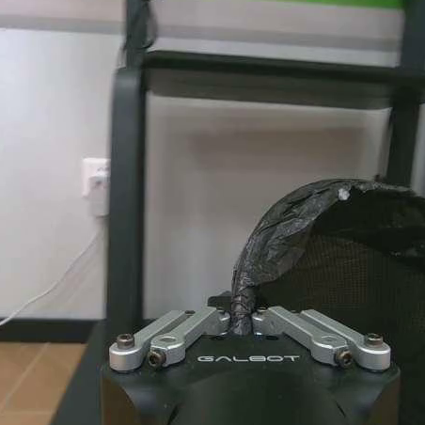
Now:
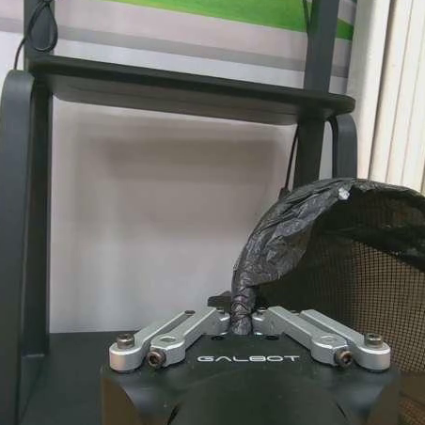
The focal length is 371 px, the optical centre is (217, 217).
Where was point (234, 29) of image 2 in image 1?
[321, 12]
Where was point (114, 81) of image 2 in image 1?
[218, 72]
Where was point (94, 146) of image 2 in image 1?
[183, 138]
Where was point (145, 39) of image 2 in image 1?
[231, 29]
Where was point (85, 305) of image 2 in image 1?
[174, 292]
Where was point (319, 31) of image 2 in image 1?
[418, 7]
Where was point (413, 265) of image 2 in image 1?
moved
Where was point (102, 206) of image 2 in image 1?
[191, 197]
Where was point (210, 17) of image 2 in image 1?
[296, 2]
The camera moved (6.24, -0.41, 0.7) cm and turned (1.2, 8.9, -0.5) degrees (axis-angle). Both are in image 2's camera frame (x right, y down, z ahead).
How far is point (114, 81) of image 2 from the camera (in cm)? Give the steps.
In image 1: (218, 72)
Lens distortion: small
Without the rotation = (218, 72) rotated by (-1.2, -8.9, 0.5) degrees = (161, 79)
Shift in x = 161 - 114 = 47 px
Pixels from centre = 161 - 217 = -56 px
Depth = (focal length * move right - pixels from centre * move ahead) / shift = (371 * 6.24 - (-56) * 0.7) / 47 = (2315.04 - (-39.2)) / 47 = 2354.24 / 47 = 50.1 cm
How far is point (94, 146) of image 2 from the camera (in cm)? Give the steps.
In image 1: (183, 138)
Lens distortion: small
Without the rotation = (183, 138) rotated by (-1.2, -8.9, 0.5) degrees = (125, 144)
Shift in x = 125 - 94 = 31 px
Pixels from centre = 125 - 217 = -92 px
Depth = (focal length * move right - pixels from centre * move ahead) / shift = (371 * 6.24 - (-92) * 0.7) / 31 = (2315.04 - (-64.4)) / 31 = 2379.44 / 31 = 76.8 cm
